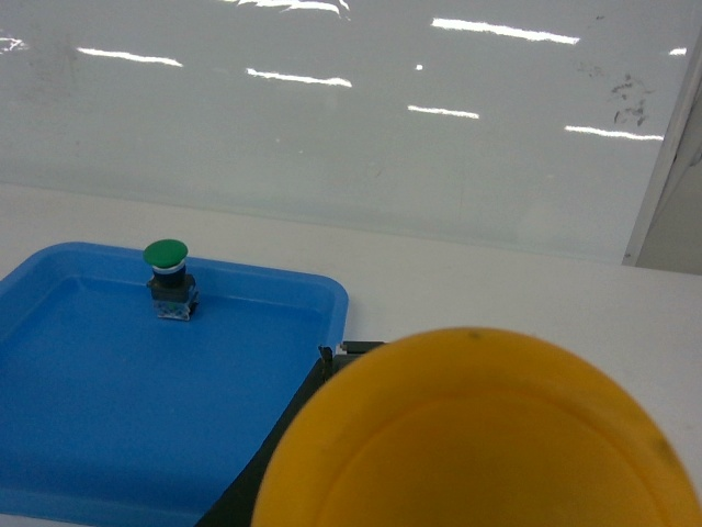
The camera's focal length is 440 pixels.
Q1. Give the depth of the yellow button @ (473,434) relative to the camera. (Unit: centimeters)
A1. 6.5 centimeters

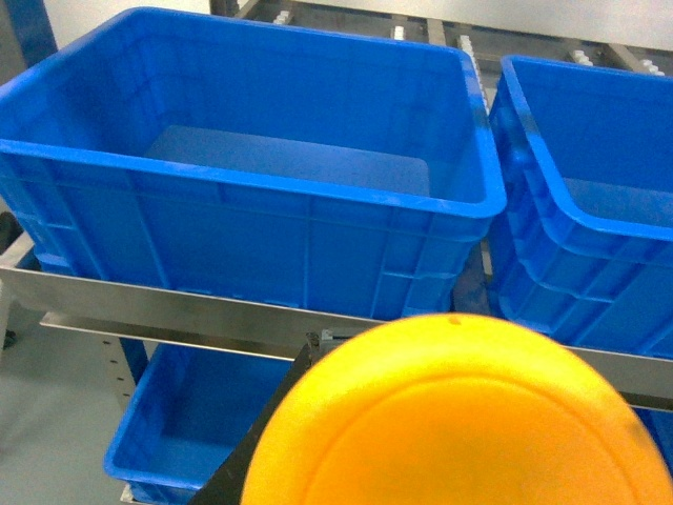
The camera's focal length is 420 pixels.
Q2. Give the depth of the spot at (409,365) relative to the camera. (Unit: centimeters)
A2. 7.3 centimeters

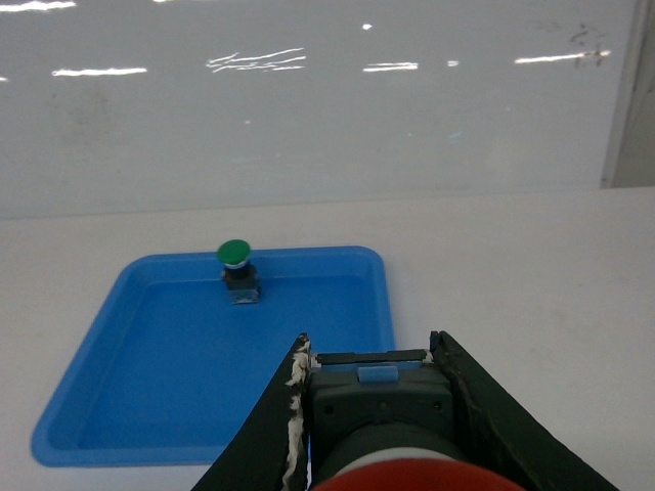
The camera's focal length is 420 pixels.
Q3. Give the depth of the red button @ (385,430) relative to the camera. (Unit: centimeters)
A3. 7.9 centimeters

